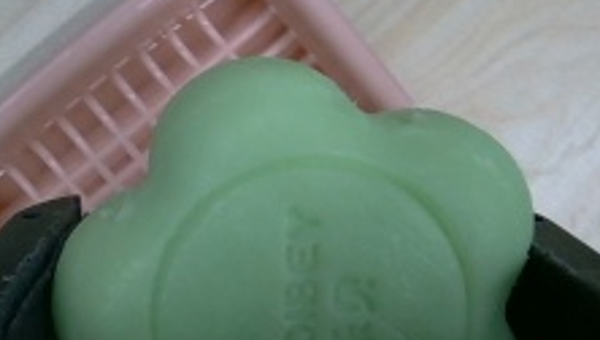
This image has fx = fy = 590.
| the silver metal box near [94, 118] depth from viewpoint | not found |
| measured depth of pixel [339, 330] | 7 centimetres |
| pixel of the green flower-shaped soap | [295, 303] |
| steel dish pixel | not in the image |
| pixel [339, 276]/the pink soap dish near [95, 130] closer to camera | pixel [339, 276] |
